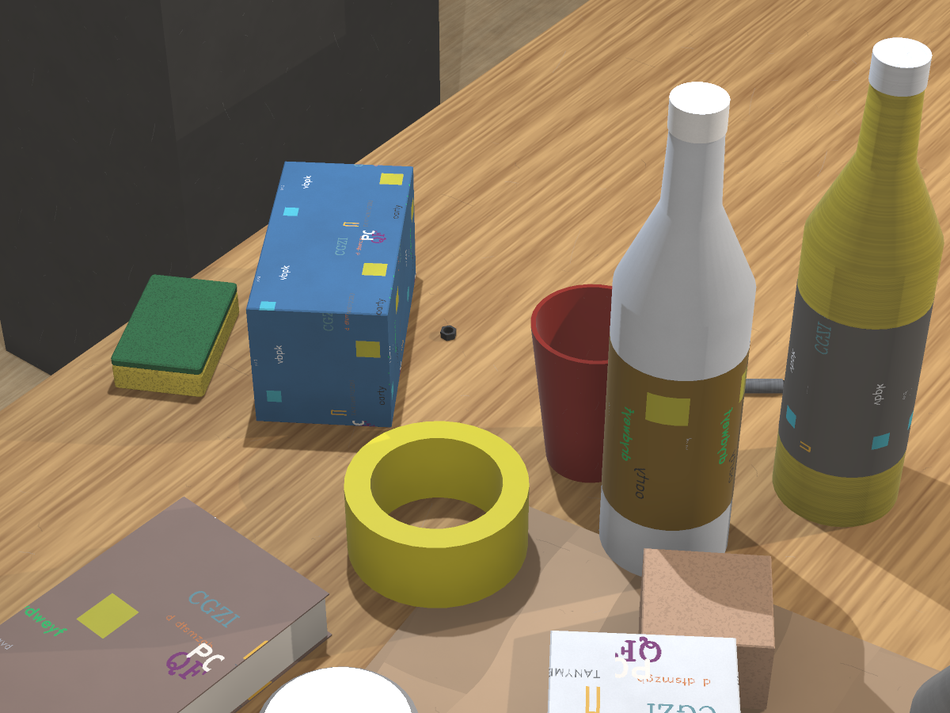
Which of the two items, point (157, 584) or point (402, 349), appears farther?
point (402, 349)

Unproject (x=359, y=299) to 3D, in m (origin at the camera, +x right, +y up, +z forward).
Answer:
(-0.070, 0.034, 1.206)

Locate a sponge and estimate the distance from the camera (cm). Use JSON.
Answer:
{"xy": [176, 336], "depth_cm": 128.3}

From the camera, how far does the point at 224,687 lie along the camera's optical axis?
3.471 feet

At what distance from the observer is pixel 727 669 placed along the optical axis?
1.01m

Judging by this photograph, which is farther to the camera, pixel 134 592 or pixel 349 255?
pixel 349 255

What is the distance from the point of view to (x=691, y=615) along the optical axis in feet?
3.48

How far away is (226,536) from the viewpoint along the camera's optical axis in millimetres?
1130

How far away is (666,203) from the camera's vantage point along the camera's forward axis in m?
1.02

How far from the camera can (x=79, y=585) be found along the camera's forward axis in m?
1.10

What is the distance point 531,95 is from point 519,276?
0.764 ft

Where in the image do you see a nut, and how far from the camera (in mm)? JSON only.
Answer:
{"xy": [446, 330], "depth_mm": 1324}

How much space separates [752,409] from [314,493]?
0.28 meters

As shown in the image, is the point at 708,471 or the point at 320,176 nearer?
the point at 708,471

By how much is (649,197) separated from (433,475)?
1.150ft

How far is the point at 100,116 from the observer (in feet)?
7.31

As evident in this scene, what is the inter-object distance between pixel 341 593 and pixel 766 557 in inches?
9.54

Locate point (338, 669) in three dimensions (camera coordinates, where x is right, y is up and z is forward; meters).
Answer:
(-0.072, -0.165, 1.050)

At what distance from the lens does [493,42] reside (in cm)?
326.0
